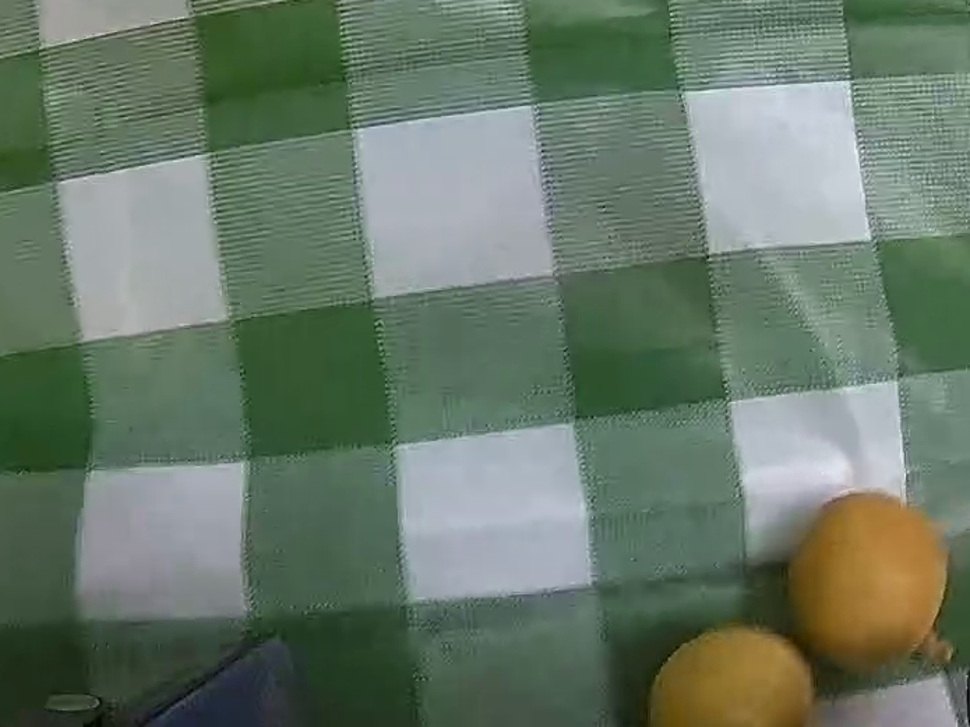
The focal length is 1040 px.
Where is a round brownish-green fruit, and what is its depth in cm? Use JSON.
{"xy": [730, 702], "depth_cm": 15.8}
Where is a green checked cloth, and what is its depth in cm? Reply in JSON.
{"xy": [357, 60], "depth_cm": 17.7}
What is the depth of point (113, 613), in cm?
16.6
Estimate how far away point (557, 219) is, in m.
0.18
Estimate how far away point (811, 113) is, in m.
0.19
